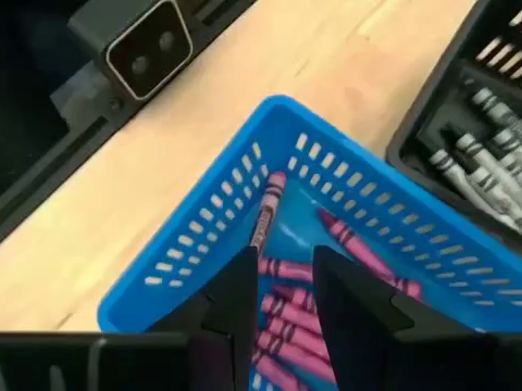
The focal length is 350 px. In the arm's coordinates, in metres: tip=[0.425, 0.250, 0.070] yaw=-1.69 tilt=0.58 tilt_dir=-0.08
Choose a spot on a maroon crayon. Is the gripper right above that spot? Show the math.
Maroon crayon: at (275, 267)
Where the gripper would land: (280, 263)
Error right in the image ≈ -0.003 m
Error up in the image ≈ -0.002 m
Image right, in the arm's axes = (cos(yaw), sin(yaw)) = (cos(-1.69), sin(-1.69)) = (-0.119, -0.993)
Image up, in the arm's axes = (-sin(yaw), cos(yaw)) = (0.993, -0.119)
Move = error right × image right + error up × image up = -0.003 × (-0.119, -0.993) + (-0.002) × (0.993, -0.119) = (-0.002, 0.003) m
New position = tip + move = (0.425, 0.250) + (-0.002, 0.003) = (0.423, 0.253) m
Distance to move = √((-0.002)² + 0.003²) = 0.004 m
Lined up (within 0.02 m)? 0.004 < 0.02, so yes
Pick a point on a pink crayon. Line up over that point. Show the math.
Pink crayon: at (269, 341)
Where the gripper would land: (280, 263)
Error right in the image ≈ -0.007 m
Error up in the image ≈ -0.037 m
Image right, in the arm's axes = (cos(yaw), sin(yaw)) = (cos(-1.69), sin(-1.69)) = (-0.119, -0.993)
Image up, in the arm's axes = (-sin(yaw), cos(yaw)) = (0.993, -0.119)
Move = error right × image right + error up × image up = -0.007 × (-0.119, -0.993) + (-0.037) × (0.993, -0.119) = (-0.036, 0.011) m
New position = tip + move = (0.425, 0.250) + (-0.036, 0.011) = (0.389, 0.261) m
Distance to move = √((-0.036)² + 0.011²) = 0.038 m
Lined up before moving (within 0.02 m)? 0.038 ≥ 0.02, so no
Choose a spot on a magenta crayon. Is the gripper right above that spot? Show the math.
Magenta crayon: at (297, 336)
Where the gripper would land: (280, 263)
Error right in the image ≈ 0.007 m
Error up in the image ≈ -0.034 m
Image right, in the arm's axes = (cos(yaw), sin(yaw)) = (cos(-1.69), sin(-1.69)) = (-0.119, -0.993)
Image up, in the arm's axes = (-sin(yaw), cos(yaw)) = (0.993, -0.119)
Move = error right × image right + error up × image up = 0.007 × (-0.119, -0.993) + (-0.034) × (0.993, -0.119) = (-0.035, -0.003) m
New position = tip + move = (0.425, 0.250) + (-0.035, -0.003) = (0.390, 0.247) m
Distance to move = √((-0.035)² + (-0.003)²) = 0.035 m
Lined up (within 0.02 m)? 0.035 ≥ 0.02, so no
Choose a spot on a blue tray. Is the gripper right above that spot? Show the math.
Blue tray: at (483, 287)
Where the gripper would land: (280, 263)
Error right in the image ≈ 0.087 m
Error up in the image ≈ -0.011 m
Image right, in the arm's axes = (cos(yaw), sin(yaw)) = (cos(-1.69), sin(-1.69)) = (-0.119, -0.993)
Image up, in the arm's axes = (-sin(yaw), cos(yaw)) = (0.993, -0.119)
Move = error right × image right + error up × image up = 0.087 × (-0.119, -0.993) + (-0.011) × (0.993, -0.119) = (-0.021, -0.085) m
New position = tip + move = (0.425, 0.250) + (-0.021, -0.085) = (0.404, 0.165) m
Distance to move = √((-0.021)² + (-0.085)²) = 0.088 m
Lined up (within 0.02 m)? 0.088 ≥ 0.02, so no
